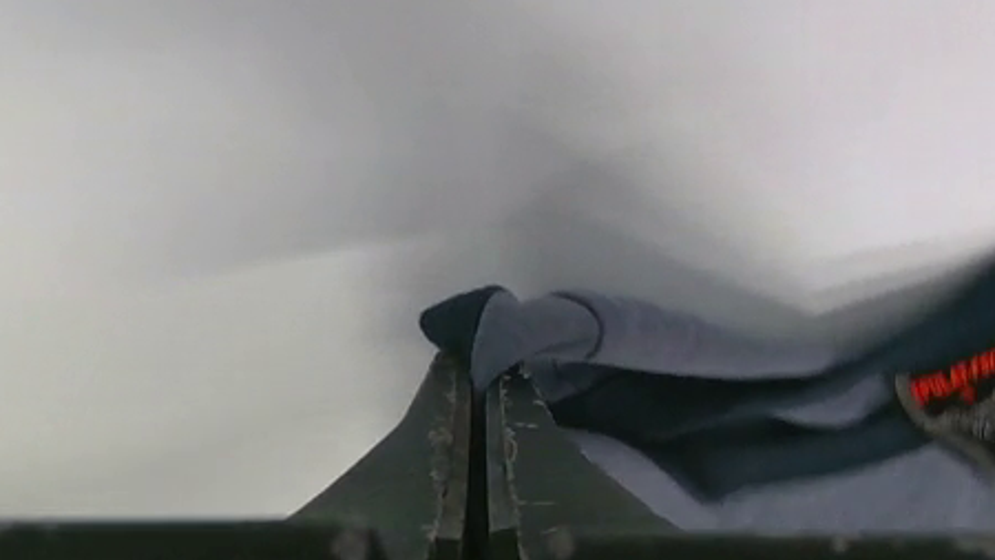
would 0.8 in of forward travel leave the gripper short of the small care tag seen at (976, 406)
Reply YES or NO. YES.
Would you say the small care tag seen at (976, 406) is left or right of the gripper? Right.
